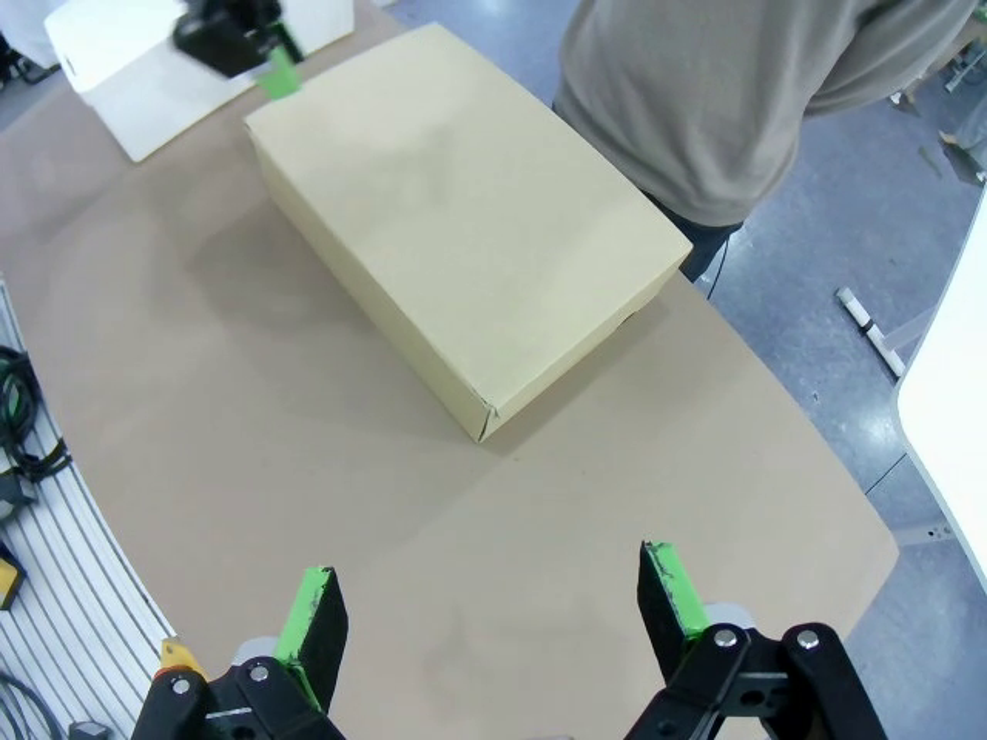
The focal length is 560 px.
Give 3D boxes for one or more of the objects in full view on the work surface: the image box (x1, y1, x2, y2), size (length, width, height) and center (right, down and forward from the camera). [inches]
beige cardboard box: [247, 26, 688, 441]; [13.1, 8.6, 5.0]; [-1.4, -5.1, 18.8] in

